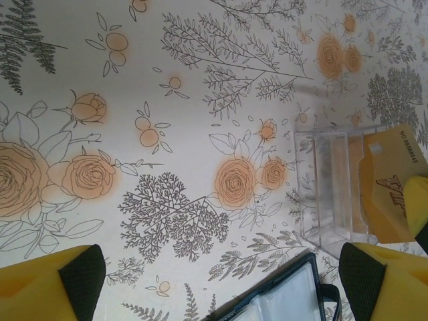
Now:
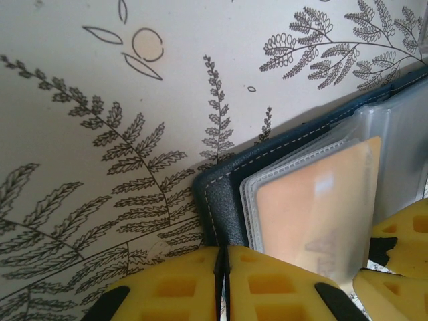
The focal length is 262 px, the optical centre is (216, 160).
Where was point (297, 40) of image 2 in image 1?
[224, 264]
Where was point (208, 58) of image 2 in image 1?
[186, 283]
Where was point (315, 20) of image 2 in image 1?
[232, 254]
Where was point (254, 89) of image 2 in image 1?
[206, 289]
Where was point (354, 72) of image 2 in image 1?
[258, 266]
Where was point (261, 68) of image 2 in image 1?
[208, 280]
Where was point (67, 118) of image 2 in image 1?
[137, 317]
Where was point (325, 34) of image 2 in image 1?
[238, 257]
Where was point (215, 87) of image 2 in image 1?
[189, 293]
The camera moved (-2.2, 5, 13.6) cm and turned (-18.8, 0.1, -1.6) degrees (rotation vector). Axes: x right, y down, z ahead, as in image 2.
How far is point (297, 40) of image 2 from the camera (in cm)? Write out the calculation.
Same point in image 1: (224, 264)
Lens distortion: small
Corrected for the turn = (224, 264) rotated by (18.8, -0.1, 1.6) degrees = (221, 173)
Disparity in y = 173 − 40 = 133 px
Pixels from centre = 173 − 160 = 13 px
Depth = (focal length × move down − pixels from centre × move ahead) ÷ disparity = (262 × 5 − 13 × 13.6) ÷ 133 = (1310 − 176.8) ÷ 133 = 1133.2 ÷ 133 = 8.5 cm
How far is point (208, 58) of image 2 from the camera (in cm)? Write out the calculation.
Same point in image 1: (186, 283)
Lens distortion: small
Corrected for the turn = (186, 283) rotated by (18.8, -0.1, 1.6) degrees = (186, 188)
Disparity in y = 188 − 58 = 130 px
Pixels from centre = 188 − 160 = 28 px
Depth = (focal length × move down − pixels from centre × move ahead) ÷ disparity = (262 × 5 − 28 × 13.6) ÷ 130 = (1310 − 380.8) ÷ 130 = 929.2 ÷ 130 = 7.1 cm
